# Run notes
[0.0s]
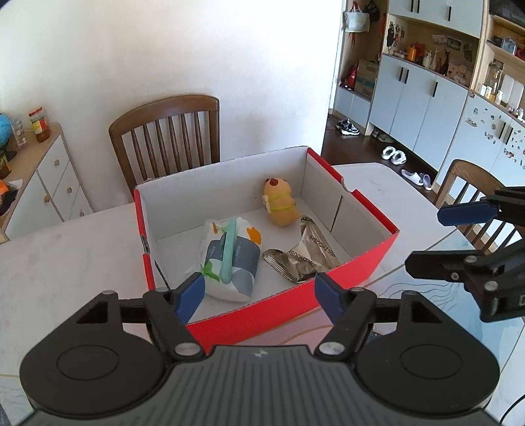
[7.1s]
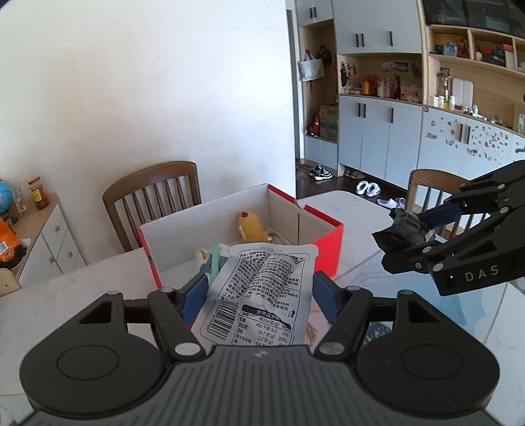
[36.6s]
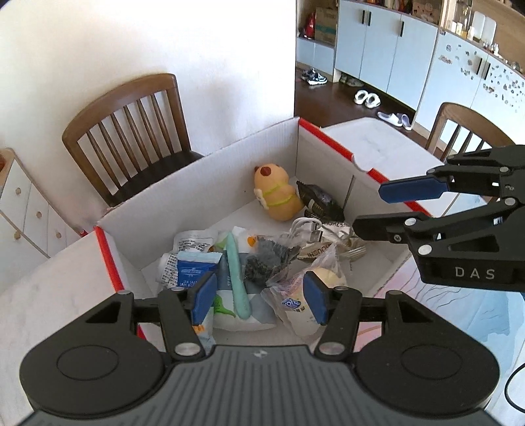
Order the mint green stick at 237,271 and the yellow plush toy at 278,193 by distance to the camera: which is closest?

The mint green stick.

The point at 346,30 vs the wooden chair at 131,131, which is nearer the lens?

The wooden chair at 131,131.

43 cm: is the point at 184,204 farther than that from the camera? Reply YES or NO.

NO.

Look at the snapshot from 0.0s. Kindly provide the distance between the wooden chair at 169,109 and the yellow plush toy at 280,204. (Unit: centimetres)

72.7 cm.

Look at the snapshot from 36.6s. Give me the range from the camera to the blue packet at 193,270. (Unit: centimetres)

23.1 cm.

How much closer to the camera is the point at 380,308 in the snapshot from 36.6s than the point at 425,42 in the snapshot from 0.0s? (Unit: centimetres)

143.9 cm.

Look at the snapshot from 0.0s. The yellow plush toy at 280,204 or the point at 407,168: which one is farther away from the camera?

The point at 407,168.

